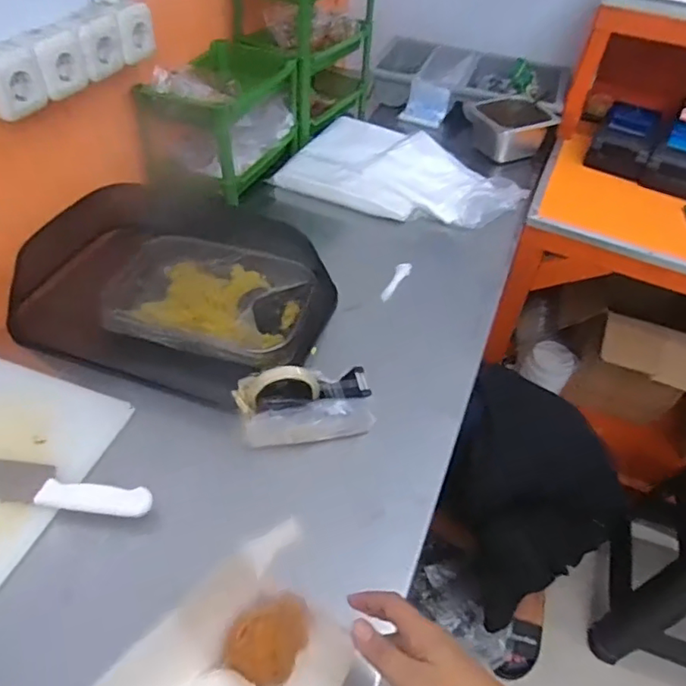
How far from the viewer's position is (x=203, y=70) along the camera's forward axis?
3.609ft

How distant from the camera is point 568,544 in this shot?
4.588 feet

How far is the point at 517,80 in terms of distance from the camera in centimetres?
138.9

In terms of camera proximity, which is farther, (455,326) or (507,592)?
(507,592)

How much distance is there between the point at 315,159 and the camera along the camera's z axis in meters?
1.27

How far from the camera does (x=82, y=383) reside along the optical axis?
2.681 ft

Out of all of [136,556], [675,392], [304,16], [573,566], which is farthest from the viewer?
[675,392]

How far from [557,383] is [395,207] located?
0.77 meters

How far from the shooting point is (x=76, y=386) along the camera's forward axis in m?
0.81

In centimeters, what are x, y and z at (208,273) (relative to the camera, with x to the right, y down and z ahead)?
(-22.2, -11.5, 92.7)

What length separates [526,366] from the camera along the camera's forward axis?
161.2 centimetres

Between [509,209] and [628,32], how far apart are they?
62.1 cm

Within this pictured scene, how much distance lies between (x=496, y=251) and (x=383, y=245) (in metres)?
0.24

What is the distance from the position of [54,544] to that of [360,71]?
4.159 ft

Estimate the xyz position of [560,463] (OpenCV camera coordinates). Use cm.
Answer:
(54.0, 29.9, 139.0)

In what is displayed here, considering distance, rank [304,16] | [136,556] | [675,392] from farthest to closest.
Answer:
[675,392] → [304,16] → [136,556]

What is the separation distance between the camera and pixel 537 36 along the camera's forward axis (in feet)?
4.85

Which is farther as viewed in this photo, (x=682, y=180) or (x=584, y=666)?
(x=584, y=666)

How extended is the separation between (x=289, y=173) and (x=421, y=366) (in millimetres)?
524

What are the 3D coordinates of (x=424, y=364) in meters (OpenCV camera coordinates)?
(0.188, 0.049, 1.292)

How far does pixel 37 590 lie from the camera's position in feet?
2.07

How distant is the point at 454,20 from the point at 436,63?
0.22m

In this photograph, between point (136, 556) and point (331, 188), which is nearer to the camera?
point (136, 556)
